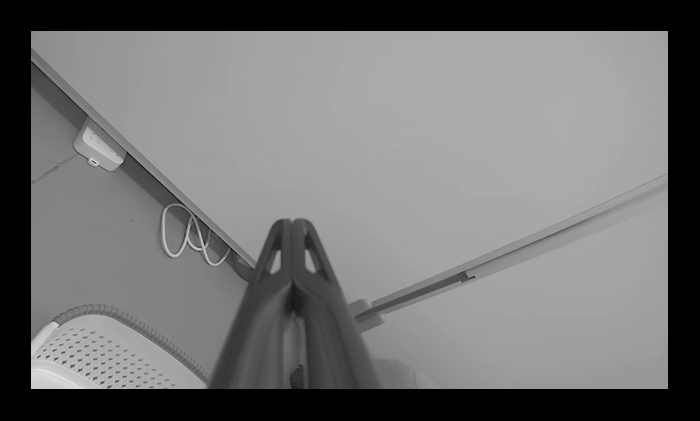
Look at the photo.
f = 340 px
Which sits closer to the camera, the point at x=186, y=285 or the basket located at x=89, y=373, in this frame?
the basket located at x=89, y=373

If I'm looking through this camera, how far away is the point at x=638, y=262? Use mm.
around 902 millimetres

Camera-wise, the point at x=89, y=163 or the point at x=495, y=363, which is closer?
the point at x=89, y=163

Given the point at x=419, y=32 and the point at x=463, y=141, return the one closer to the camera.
the point at x=419, y=32

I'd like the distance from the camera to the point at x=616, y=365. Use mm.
around 1162 millimetres

